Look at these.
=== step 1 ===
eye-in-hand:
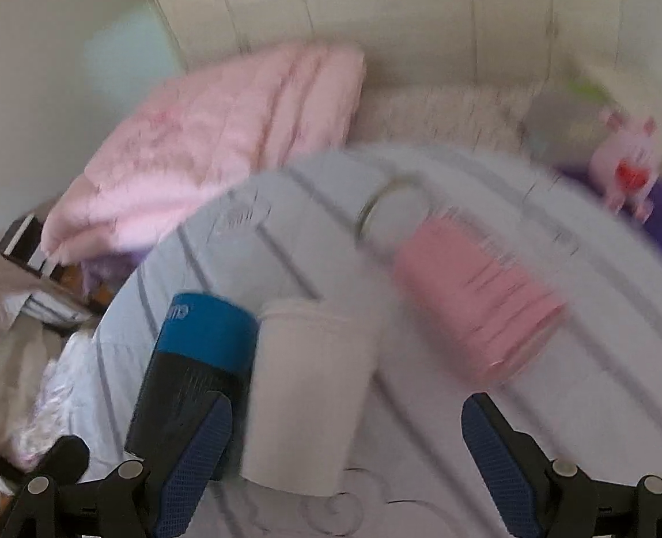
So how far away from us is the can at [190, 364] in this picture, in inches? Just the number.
7.1
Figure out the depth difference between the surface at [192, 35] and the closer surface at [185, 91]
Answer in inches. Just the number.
15.8
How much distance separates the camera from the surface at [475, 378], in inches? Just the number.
7.6
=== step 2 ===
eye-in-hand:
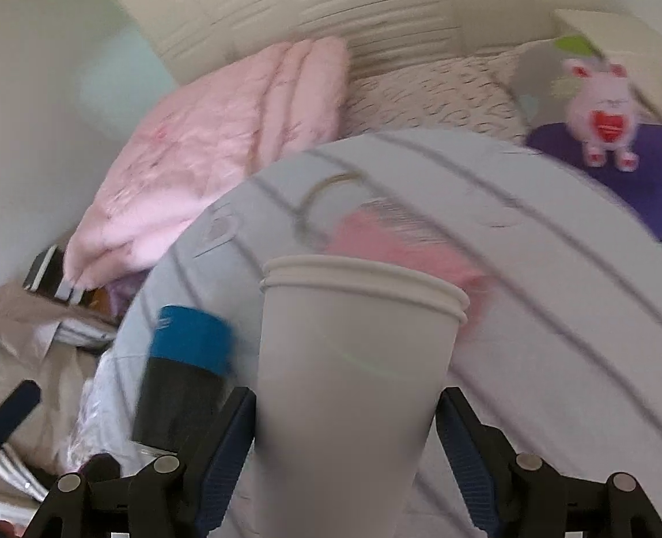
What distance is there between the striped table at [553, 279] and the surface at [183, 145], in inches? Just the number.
41.6
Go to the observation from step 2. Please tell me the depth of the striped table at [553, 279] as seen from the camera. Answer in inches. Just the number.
8.1
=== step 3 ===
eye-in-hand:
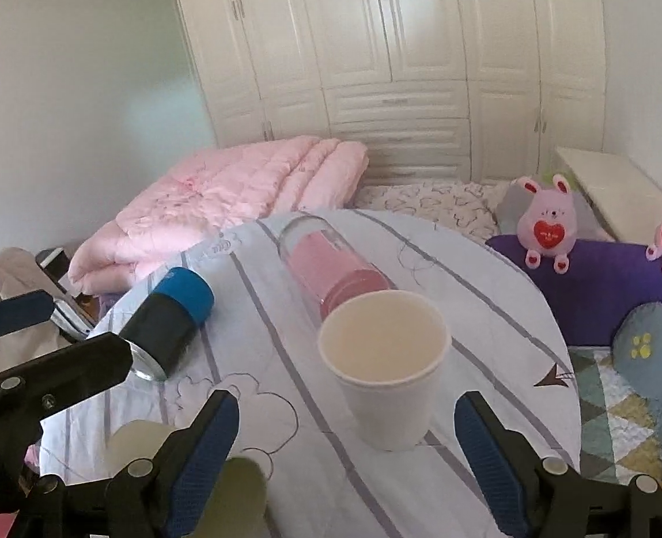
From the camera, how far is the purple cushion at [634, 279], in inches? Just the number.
19.2
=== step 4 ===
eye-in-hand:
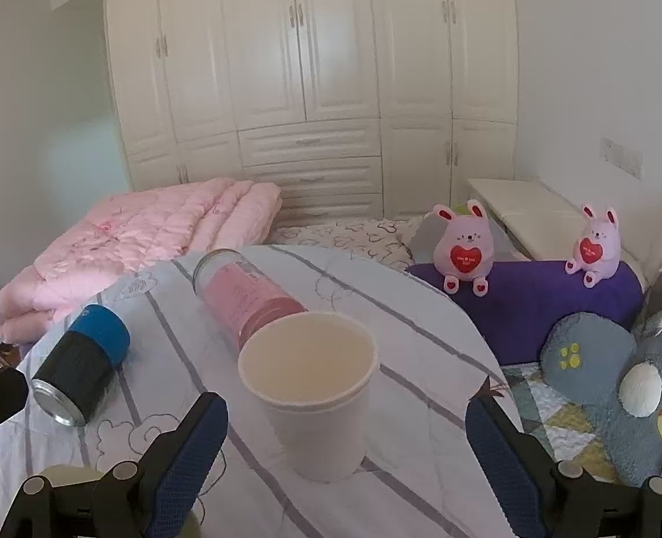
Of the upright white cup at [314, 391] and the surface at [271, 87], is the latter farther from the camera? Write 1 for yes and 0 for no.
1
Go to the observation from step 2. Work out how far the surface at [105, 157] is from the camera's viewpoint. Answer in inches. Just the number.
88.3
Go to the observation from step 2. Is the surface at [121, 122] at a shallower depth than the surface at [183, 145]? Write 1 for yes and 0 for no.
0
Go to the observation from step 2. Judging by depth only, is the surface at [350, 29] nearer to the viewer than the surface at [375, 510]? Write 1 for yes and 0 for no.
0
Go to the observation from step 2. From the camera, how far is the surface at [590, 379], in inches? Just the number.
6.4
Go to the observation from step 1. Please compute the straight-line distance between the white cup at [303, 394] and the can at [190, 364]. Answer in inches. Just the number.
2.7
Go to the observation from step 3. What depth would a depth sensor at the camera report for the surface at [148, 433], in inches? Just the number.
7.6
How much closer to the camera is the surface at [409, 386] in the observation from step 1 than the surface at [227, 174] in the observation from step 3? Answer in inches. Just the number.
44.0
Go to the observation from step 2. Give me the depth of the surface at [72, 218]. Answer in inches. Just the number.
81.0
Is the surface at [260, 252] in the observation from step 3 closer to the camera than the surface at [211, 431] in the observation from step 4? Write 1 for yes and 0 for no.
0
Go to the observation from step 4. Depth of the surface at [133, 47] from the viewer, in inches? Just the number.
62.1
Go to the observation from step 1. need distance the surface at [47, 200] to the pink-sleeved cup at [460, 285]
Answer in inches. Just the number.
105.3
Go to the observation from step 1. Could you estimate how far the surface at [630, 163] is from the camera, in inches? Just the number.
14.1
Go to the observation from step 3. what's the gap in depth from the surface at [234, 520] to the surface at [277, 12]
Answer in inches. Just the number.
55.6
